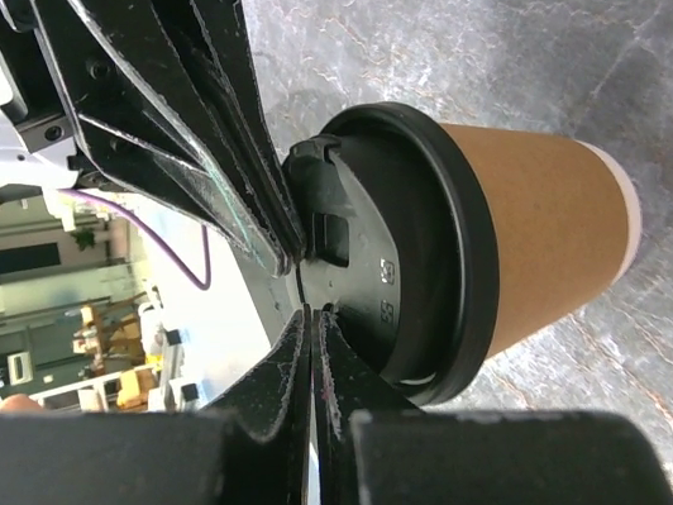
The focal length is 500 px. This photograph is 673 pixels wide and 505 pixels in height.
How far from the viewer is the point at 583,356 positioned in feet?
0.645

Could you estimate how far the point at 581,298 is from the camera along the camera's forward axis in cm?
15.4

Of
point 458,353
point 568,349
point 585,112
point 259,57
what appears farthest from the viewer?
point 259,57

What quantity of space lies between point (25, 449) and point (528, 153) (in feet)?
0.456

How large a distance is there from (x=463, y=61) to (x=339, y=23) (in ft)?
0.356

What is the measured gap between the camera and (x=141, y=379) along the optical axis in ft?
11.492

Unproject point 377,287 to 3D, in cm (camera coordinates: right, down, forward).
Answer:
(1.0, 0.9, 12.3)

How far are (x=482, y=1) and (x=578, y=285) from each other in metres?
0.130

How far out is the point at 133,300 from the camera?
16.651 feet

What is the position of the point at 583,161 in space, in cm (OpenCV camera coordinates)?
(7.7, -2.8, 15.6)

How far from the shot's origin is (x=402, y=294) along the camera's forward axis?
0.114 metres

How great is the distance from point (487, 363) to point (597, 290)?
0.091m

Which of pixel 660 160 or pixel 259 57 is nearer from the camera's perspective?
pixel 660 160

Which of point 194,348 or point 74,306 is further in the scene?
point 74,306

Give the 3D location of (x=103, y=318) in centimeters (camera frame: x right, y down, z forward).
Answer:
(-234.0, 66.0, 486.2)

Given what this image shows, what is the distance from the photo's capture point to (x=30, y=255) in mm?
4899

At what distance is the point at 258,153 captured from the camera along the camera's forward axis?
0.142m

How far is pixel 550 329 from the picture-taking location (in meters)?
0.208

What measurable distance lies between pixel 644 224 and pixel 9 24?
7.98 inches

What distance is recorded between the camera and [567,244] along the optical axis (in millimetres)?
138

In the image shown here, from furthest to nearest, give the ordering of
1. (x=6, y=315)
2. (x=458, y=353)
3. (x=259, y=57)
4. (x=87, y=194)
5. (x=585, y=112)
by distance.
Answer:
(x=6, y=315)
(x=87, y=194)
(x=259, y=57)
(x=585, y=112)
(x=458, y=353)

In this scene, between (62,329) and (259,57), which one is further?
(62,329)
